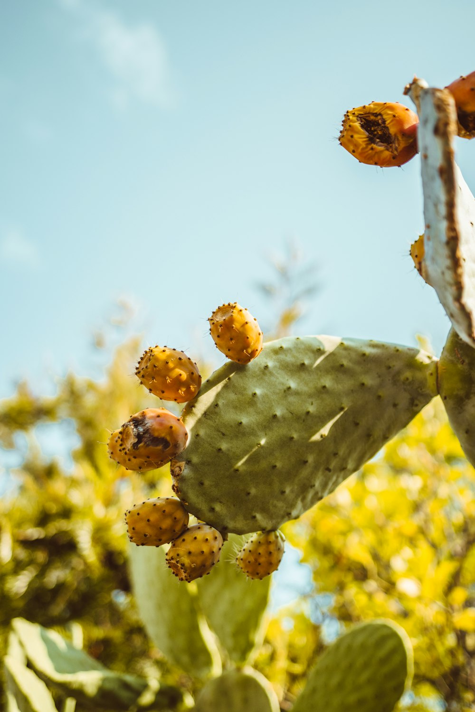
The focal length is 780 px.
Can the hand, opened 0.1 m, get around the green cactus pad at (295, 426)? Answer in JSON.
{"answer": false}

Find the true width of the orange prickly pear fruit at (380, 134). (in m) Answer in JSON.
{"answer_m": 0.057}

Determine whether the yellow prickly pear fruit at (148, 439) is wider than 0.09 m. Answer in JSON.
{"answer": false}

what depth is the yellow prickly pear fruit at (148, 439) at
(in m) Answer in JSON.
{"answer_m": 0.687}

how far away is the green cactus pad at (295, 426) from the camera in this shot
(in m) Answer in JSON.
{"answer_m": 0.755}

